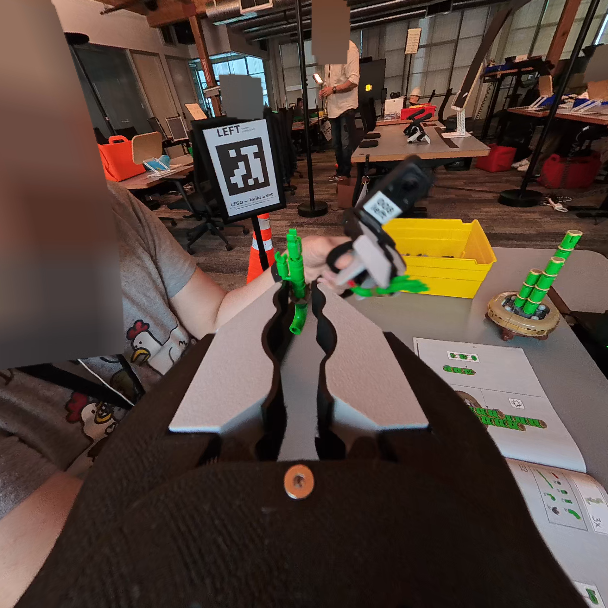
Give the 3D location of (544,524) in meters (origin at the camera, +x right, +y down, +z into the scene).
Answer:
(0.250, 0.230, 0.266)

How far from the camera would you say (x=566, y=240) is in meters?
0.37

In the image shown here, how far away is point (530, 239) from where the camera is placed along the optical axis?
2.12 m

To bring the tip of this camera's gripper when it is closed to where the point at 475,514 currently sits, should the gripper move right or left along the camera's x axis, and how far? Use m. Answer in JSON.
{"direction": "right", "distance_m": 0.032}

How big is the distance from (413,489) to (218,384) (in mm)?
54

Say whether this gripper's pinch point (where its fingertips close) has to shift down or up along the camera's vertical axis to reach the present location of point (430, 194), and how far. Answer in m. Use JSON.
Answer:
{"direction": "up", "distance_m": 1.337}

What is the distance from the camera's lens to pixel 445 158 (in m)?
1.47

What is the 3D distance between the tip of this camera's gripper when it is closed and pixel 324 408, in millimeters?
90

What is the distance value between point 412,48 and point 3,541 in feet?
23.07

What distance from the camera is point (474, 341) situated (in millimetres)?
468

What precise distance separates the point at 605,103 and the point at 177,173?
4.15 meters

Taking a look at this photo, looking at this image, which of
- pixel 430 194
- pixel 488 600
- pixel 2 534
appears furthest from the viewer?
pixel 430 194

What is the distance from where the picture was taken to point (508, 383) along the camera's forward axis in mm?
397

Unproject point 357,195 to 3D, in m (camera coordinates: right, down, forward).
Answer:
(0.436, -0.880, 2.070)

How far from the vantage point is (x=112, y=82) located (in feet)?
16.37

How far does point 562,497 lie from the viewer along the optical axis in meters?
0.28

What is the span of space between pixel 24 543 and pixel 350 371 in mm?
311

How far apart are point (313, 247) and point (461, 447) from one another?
0.28 meters

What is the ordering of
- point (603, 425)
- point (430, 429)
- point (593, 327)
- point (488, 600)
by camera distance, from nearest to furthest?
point (488, 600) → point (430, 429) → point (603, 425) → point (593, 327)

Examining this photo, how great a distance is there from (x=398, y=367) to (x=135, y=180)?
2855mm

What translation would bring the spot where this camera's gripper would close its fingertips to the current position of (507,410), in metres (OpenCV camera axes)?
(0.291, 0.164, 0.210)

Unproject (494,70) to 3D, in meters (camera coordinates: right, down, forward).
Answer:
(3.267, -4.011, 4.376)

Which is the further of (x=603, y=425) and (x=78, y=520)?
(x=603, y=425)

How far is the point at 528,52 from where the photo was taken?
492.9cm

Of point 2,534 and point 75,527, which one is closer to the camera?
point 75,527

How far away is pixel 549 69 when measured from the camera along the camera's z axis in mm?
3222

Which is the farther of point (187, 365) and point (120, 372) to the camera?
point (120, 372)
